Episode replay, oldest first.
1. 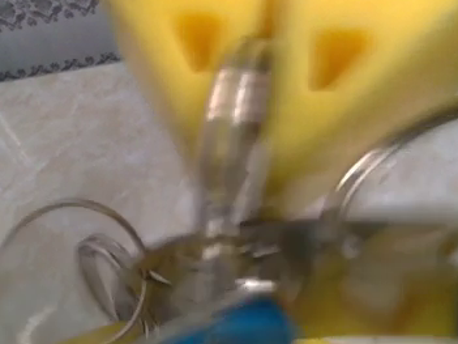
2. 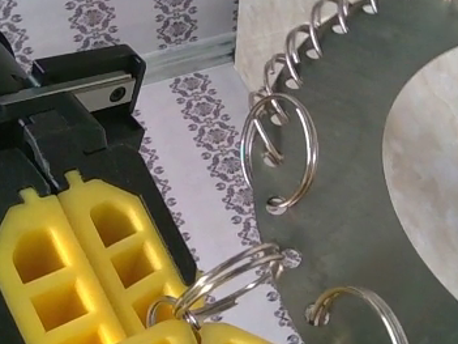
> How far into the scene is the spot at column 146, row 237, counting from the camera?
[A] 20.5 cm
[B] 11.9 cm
[B] 11.9 cm
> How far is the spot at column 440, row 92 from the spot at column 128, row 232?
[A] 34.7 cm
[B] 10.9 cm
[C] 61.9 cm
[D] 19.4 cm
[A] 34.7 cm
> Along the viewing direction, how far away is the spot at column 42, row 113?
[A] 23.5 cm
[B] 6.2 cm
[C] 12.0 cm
[C] 12.0 cm
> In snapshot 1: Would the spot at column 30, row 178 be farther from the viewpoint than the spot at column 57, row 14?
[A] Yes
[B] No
[B] No
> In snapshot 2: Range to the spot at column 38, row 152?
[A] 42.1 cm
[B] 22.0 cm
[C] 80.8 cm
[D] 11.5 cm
[D] 11.5 cm
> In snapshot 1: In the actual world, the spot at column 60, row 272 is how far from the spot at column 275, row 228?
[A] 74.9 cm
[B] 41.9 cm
[B] 41.9 cm
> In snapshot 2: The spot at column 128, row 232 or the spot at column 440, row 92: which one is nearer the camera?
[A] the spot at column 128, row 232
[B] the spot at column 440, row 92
[A] the spot at column 128, row 232
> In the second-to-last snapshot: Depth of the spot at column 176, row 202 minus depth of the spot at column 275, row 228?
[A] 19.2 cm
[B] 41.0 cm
[B] 41.0 cm
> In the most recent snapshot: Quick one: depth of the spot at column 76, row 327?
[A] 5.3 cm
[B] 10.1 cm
[B] 10.1 cm
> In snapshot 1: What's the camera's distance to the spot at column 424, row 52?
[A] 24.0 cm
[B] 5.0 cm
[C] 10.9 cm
[B] 5.0 cm
